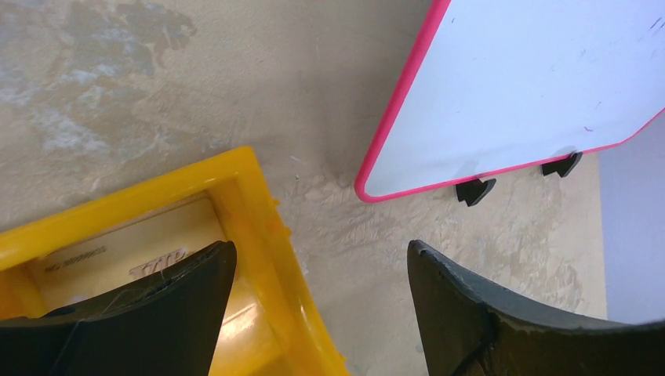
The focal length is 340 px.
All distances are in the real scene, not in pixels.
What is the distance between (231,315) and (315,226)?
0.08 metres

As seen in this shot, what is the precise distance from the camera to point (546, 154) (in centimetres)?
32.4

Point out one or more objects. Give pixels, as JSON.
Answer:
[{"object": "yellow-orange bin", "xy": [243, 196]}]

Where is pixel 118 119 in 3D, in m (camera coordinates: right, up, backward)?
(-0.116, 0.038, -0.176)

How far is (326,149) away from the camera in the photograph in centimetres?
24.1

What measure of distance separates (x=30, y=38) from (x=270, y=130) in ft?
0.40

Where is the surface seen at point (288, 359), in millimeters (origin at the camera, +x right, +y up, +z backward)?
(-33, -113, -225)

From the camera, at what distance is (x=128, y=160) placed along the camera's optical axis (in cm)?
17.9

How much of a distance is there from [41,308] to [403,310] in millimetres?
239

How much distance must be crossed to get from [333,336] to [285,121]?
0.16 m

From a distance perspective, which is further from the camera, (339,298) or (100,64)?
(339,298)

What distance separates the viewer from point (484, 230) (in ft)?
1.11

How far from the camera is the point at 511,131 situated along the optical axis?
0.25 m

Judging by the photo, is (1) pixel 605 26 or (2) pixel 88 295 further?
(1) pixel 605 26

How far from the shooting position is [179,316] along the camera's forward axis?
0.09 m

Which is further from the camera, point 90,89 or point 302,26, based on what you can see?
point 302,26

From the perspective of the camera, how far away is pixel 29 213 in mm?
159

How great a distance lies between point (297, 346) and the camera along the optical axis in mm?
202
